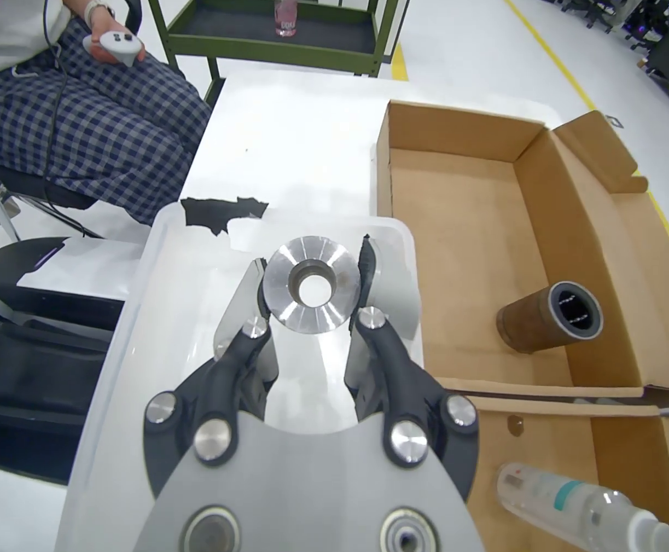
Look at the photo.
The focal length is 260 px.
From the camera's point of view, which is nearer: the surface at 167,291 or the surface at 438,71?
a. the surface at 438,71
b. the surface at 167,291
Answer: b
For this photo, is the surface at 176,431 or the surface at 471,24 closer to the camera?
a. the surface at 176,431
b. the surface at 471,24
Answer: a
Is it the surface at 426,201 or the surface at 553,499 that's farther from the camera?
a. the surface at 426,201
b. the surface at 553,499
Answer: a
How far is the surface at 558,133 from me, looking through this camera?
a. 190 mm
b. 323 mm
Answer: b
Could you work out the distance between the surface at 558,133 and the surface at 438,71?
a. 4601 mm
b. 1747 mm
c. 1077 mm
d. 2835 mm
Answer: b
